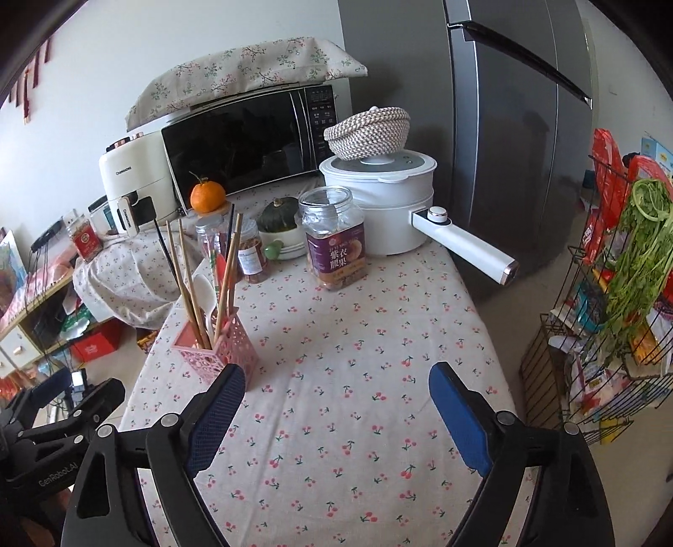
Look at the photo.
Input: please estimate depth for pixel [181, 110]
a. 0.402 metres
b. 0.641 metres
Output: a
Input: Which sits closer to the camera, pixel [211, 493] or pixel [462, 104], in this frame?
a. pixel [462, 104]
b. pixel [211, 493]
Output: b
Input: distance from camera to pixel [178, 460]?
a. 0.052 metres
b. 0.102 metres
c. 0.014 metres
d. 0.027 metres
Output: a
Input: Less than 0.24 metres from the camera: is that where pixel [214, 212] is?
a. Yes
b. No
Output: b
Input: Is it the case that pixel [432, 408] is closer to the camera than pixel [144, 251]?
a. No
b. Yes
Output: b
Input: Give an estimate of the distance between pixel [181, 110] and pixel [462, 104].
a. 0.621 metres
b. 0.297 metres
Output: a
